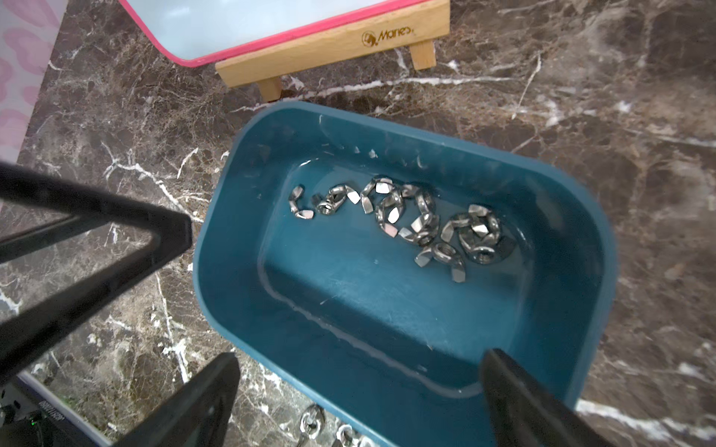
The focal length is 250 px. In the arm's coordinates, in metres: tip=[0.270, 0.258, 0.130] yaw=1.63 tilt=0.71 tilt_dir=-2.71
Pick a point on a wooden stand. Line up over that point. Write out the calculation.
Wooden stand: pixel (416, 24)
Where the gripper would land: (398, 318)
Gap right in the picture ≈ 0.026 m
Gap up in the picture ≈ 0.193 m
Picture right, in the arm's axes = (cos(yaw), sin(yaw)) = (cos(1.63), sin(1.63)) = (-0.059, 0.998)
Picture up, in the arm's axes = (-sin(yaw), cos(yaw)) = (-0.998, -0.059)
Move = gap right × picture right + gap up × picture up = 0.026 × (-0.059, 0.998) + 0.193 × (-0.998, -0.059) = (-0.194, 0.015) m
Target = tip + move = (0.270, 0.258) + (-0.194, 0.015) = (0.076, 0.273) m
Distance to move = √((-0.194)² + 0.015²) = 0.195 m
Lined up before the move (within 0.02 m)? 0.195 ≥ 0.02, so no
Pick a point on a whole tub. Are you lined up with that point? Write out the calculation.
Whole tub: pixel (317, 292)
Where the gripper would land: (398, 318)
Gap right in the picture ≈ -0.072 m
Gap up in the picture ≈ 0.018 m
Picture right, in the arm's axes = (cos(yaw), sin(yaw)) = (cos(1.63), sin(1.63)) = (-0.059, 0.998)
Picture up, in the arm's axes = (-sin(yaw), cos(yaw)) = (-0.998, -0.059)
Move = gap right × picture right + gap up × picture up = -0.072 × (-0.059, 0.998) + 0.018 × (-0.998, -0.059) = (-0.014, -0.073) m
Target = tip + move = (0.270, 0.258) + (-0.014, -0.073) = (0.256, 0.185) m
Distance to move = √((-0.014)² + (-0.073)²) = 0.074 m
Lined up (within 0.02 m)? 0.074 ≥ 0.02, so no
